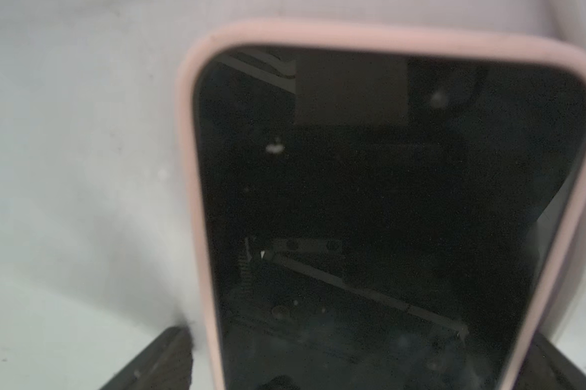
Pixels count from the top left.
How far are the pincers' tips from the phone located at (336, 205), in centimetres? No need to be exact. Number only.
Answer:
5
